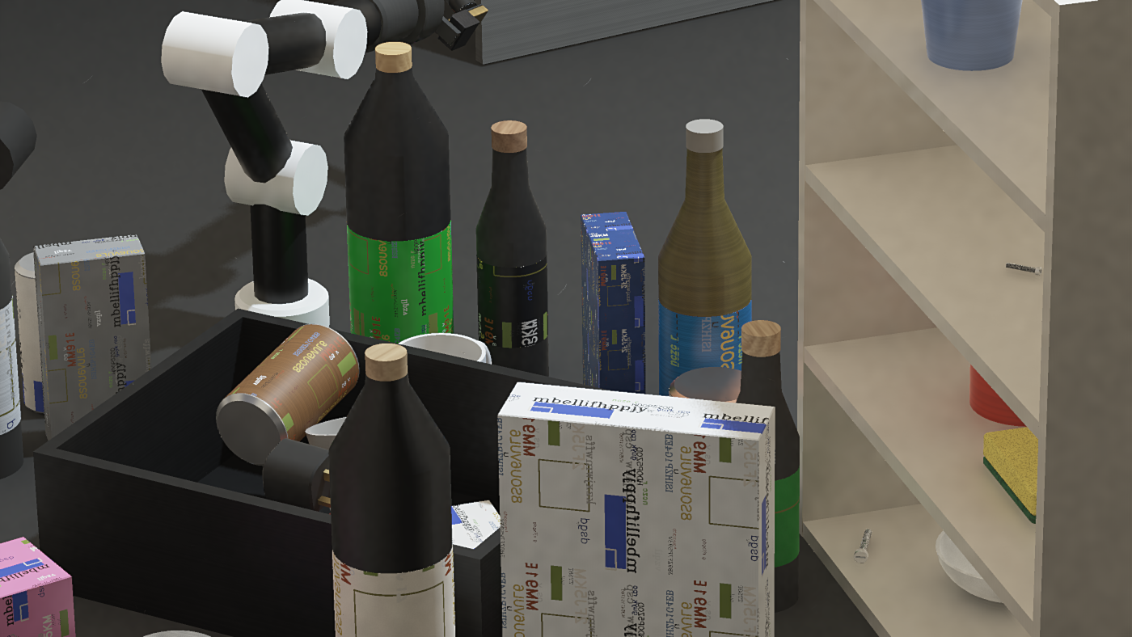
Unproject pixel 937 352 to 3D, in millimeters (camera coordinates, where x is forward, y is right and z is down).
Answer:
(3696, 292, 27)

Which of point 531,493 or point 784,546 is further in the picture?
point 784,546

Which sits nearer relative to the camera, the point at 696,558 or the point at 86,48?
the point at 696,558

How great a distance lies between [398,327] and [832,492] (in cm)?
43.0

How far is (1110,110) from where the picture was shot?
3129mm

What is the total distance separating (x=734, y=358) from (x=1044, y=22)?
0.479 meters

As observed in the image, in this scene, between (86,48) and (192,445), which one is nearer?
(192,445)

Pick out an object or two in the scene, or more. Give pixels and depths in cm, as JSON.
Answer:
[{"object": "plug", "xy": [297, 475], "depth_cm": 363.2}, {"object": "can", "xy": [288, 392], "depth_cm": 372.2}]

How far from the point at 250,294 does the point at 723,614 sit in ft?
2.966

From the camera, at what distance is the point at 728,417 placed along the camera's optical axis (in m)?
3.324

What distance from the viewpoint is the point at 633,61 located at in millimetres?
4723

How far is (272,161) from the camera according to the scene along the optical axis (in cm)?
404.3

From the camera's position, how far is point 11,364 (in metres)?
3.870

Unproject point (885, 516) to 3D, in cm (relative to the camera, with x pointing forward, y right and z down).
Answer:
(378.2, 25.7, 15.9)

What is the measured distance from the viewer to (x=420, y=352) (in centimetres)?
382.5

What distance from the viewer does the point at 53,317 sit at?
3883mm

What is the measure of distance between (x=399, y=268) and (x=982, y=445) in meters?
0.623

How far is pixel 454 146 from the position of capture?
178.32 inches
